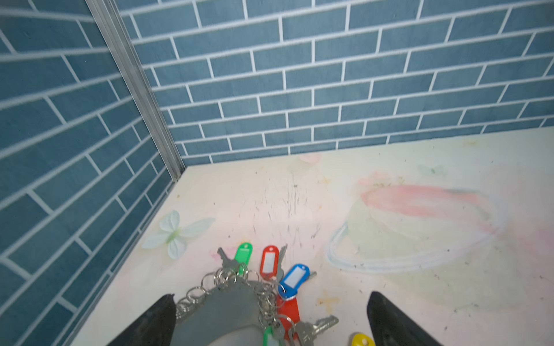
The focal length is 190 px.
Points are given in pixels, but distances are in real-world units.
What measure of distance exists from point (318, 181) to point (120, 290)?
35.3 centimetres

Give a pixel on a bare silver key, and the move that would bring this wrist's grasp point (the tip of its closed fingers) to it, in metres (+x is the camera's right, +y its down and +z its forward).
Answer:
[317, 325], offset (0.051, 0.080, 0.107)

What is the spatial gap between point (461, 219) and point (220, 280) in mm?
343

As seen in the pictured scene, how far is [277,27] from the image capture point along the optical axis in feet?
1.21

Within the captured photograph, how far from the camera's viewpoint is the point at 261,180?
411 mm

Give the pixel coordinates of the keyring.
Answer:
[221, 308]

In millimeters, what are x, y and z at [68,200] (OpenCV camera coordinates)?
(-309, 15, 298)

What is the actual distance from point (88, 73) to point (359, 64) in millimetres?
509

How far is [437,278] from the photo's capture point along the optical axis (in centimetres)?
21.9

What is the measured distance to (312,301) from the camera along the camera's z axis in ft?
0.72

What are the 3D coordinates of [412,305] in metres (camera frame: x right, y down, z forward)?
(0.149, 0.113, 0.202)

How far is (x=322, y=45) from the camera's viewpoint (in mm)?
379

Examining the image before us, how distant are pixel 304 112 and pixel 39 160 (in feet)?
1.51

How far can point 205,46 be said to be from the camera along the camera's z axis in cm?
39.0

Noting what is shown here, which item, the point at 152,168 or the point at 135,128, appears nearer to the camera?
the point at 135,128

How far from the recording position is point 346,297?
217mm

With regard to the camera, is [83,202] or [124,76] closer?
[83,202]

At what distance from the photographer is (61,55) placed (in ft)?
1.00

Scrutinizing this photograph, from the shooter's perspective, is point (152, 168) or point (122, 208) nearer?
point (122, 208)
